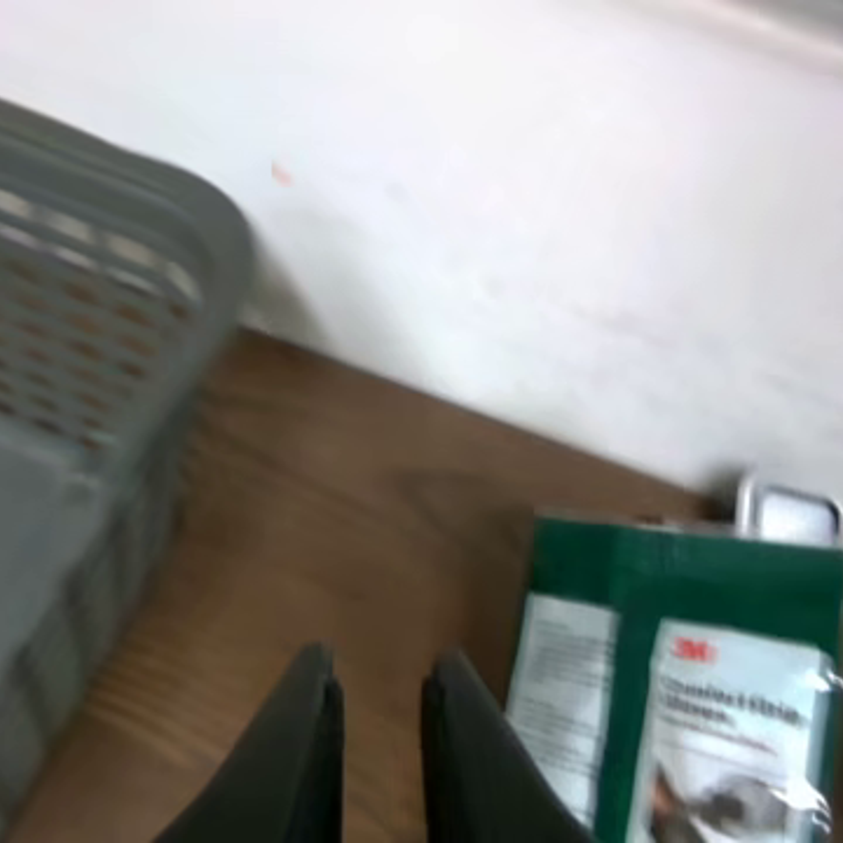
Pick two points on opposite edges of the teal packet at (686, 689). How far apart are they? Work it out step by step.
Real size ≈ 13.4 cm
Endpoints: (514, 672), (838, 705)
Apparent size = sqrt((838 - 514)^2 + (705 - 672)^2) = 326 px
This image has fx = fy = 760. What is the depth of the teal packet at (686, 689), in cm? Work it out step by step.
Depth = focal length * real size / apparent size = 760 * 13.4 / 326 = 31.2 cm
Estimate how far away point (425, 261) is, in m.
0.582
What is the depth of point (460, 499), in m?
0.623
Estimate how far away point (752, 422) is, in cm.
60.2
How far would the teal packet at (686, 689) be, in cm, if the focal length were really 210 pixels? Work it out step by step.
Depth = focal length * real size / apparent size = 210 * 13.4 / 326 = 8.6 cm
